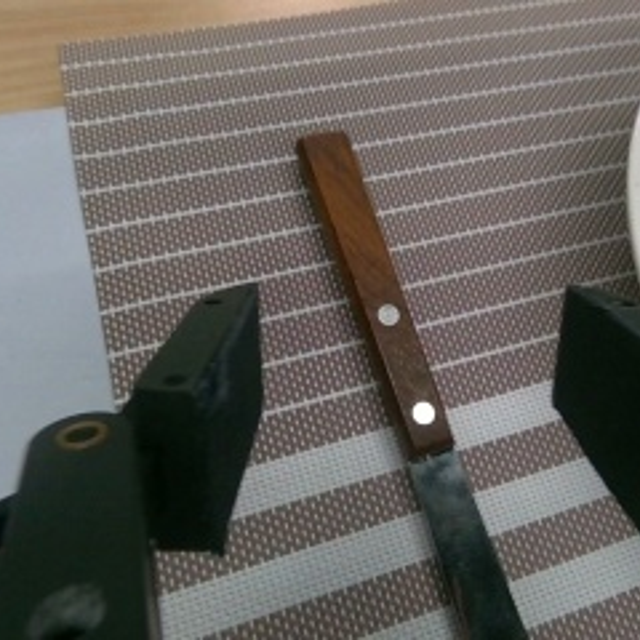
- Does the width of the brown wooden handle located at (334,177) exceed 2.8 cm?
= No.
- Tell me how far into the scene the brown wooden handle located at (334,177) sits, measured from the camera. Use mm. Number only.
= 169
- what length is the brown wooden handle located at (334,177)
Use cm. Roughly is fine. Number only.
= 10
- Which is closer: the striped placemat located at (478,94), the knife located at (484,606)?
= knife
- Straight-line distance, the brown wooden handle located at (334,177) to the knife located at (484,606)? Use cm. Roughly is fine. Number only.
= 12
